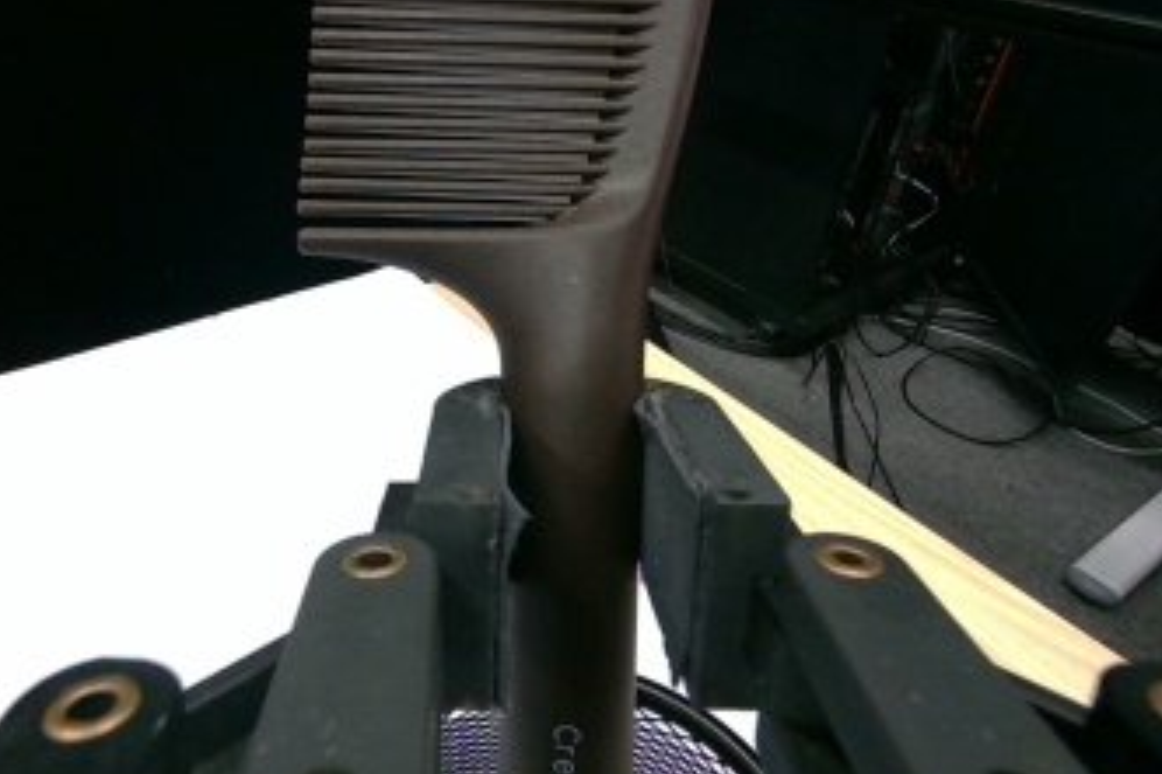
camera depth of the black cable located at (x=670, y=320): 1614mm
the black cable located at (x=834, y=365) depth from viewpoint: 1474mm
